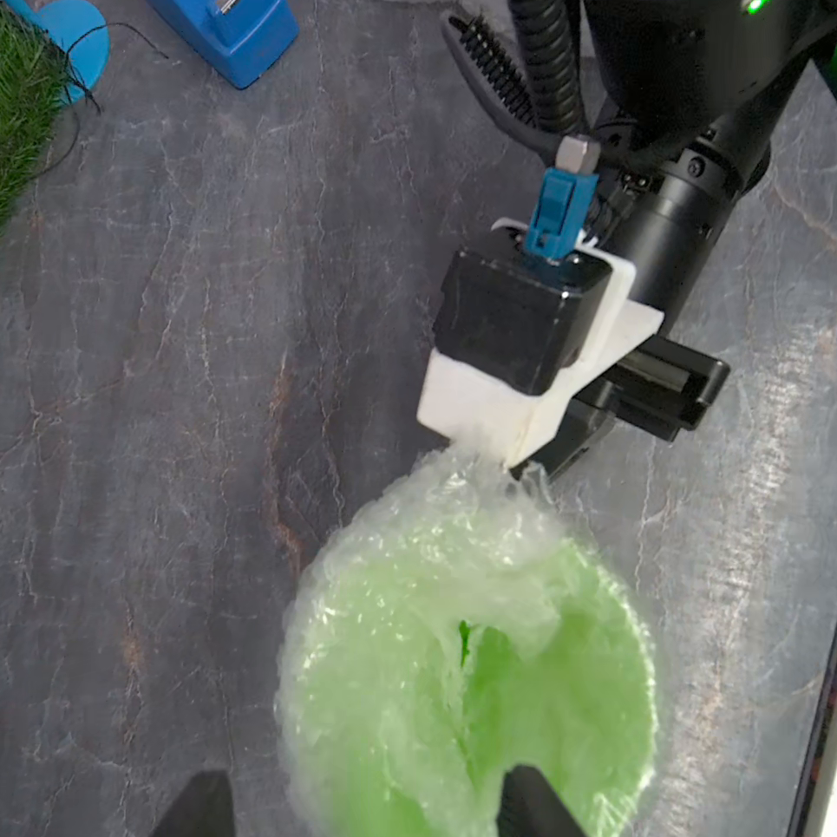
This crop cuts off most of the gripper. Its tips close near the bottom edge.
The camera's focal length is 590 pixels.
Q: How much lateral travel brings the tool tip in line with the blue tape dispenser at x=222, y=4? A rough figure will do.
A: left 73 mm
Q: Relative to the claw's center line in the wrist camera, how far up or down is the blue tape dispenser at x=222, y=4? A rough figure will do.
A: up 159 mm
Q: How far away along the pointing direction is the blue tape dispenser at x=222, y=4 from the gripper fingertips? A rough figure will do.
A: about 336 mm
